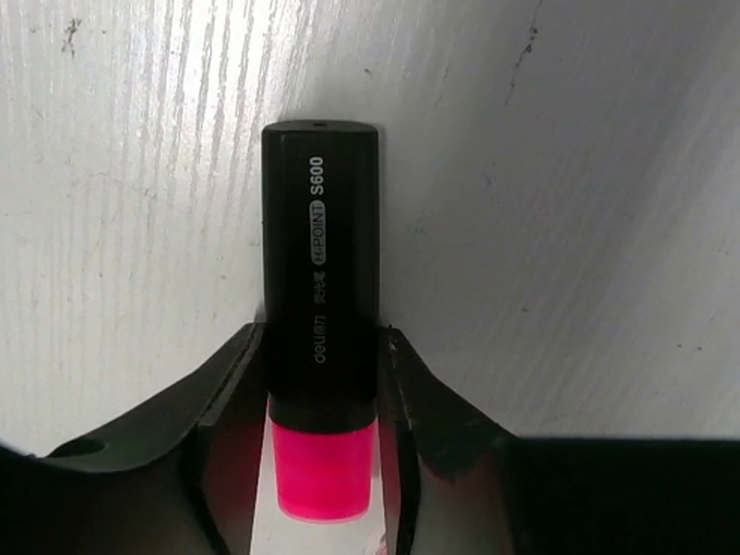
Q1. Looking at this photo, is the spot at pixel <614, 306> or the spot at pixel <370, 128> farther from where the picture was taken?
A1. the spot at pixel <614, 306>

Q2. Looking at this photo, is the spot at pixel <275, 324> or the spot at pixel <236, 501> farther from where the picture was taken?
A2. the spot at pixel <275, 324>

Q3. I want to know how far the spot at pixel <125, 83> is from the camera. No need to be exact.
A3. around 12 cm

